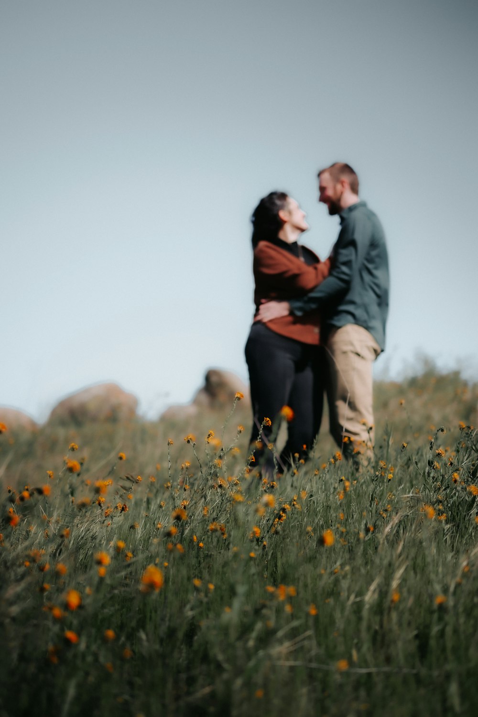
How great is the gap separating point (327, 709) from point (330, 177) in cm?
343

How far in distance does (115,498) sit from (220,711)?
1.15m

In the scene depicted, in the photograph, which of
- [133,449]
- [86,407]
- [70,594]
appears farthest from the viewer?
[86,407]

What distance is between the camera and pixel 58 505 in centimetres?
272

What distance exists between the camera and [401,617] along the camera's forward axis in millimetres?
1612

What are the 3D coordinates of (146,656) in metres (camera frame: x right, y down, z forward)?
(-0.25, 0.82, 1.42)

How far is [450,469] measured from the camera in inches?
105

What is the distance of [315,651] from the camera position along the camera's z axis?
138 cm

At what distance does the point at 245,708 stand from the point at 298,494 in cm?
147

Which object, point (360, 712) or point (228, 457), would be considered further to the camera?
point (228, 457)

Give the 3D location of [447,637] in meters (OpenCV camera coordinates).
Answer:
(0.60, 0.80, 1.48)

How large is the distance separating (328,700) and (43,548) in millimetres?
1230

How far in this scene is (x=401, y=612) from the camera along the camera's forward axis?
5.33ft

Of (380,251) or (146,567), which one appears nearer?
(146,567)

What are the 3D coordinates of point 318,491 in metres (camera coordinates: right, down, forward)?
(0.40, 0.66, 2.58)

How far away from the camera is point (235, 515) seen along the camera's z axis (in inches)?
82.0

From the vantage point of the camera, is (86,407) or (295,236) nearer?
(295,236)

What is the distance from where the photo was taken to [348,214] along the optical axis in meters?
3.64

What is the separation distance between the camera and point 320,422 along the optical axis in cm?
382

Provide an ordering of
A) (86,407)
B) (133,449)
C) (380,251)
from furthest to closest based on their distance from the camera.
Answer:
(86,407), (133,449), (380,251)

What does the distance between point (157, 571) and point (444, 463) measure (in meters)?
1.93

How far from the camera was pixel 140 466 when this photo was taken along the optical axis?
5.90 metres

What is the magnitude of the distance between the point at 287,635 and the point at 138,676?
0.43 m
